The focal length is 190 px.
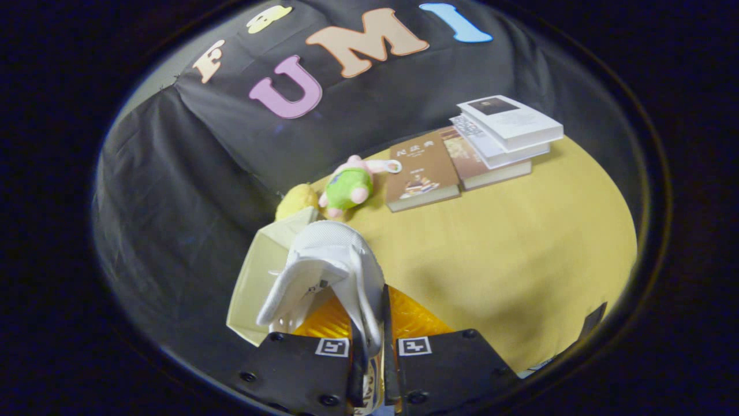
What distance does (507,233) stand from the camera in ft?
0.890

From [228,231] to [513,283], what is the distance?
102.5cm

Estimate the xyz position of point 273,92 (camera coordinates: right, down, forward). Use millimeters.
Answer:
(-423, -593, 549)

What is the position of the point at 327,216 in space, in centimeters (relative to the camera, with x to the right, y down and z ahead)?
(-14.1, 0.4, 55.7)

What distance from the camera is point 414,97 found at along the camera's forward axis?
578mm

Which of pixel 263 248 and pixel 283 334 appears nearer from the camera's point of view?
pixel 283 334

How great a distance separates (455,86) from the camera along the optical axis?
0.500 metres

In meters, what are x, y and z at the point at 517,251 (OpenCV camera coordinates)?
(0.237, 0.069, 0.242)

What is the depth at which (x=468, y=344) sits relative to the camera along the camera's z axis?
0.057 meters

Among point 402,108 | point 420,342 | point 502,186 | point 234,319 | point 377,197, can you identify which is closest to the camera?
point 420,342

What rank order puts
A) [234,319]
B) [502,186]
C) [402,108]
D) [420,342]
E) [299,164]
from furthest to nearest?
[299,164] → [402,108] → [502,186] → [234,319] → [420,342]

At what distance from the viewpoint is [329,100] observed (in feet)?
1.986

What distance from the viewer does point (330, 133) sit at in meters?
0.733

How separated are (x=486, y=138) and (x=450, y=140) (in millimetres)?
136

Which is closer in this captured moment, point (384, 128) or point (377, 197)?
point (377, 197)

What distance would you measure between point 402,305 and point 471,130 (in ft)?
1.545

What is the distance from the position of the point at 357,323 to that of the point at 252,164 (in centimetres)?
106.9

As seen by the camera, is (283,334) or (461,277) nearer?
(283,334)

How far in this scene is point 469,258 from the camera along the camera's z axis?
11.26 inches

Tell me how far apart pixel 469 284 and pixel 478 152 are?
12.45 inches

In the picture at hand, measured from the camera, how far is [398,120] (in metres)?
0.673

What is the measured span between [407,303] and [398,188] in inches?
13.72

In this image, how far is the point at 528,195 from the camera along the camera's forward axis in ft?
0.930
